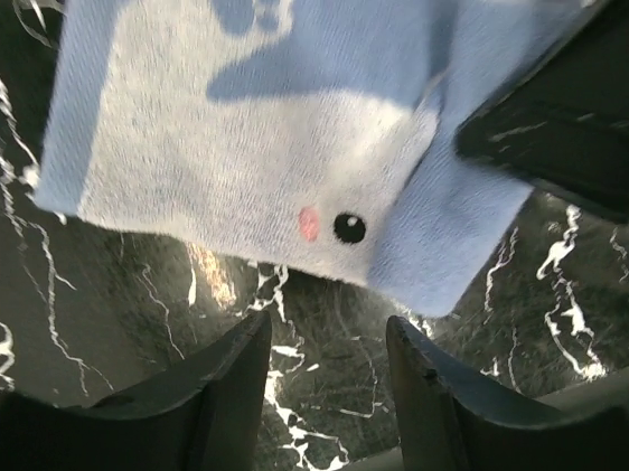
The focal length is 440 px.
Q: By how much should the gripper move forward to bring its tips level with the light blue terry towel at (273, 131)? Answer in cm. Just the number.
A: 7.9
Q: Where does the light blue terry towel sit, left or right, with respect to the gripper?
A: left
